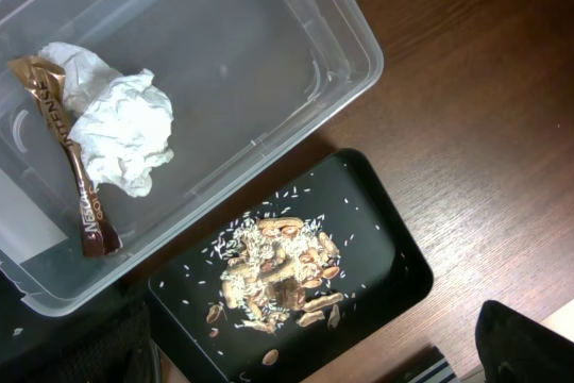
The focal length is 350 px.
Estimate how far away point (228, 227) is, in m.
0.36
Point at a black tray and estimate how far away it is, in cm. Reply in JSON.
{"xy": [383, 264], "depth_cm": 39.8}
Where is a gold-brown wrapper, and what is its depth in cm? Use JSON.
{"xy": [40, 75], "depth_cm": 26.9}
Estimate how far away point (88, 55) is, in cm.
28.5
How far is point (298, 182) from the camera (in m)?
0.36
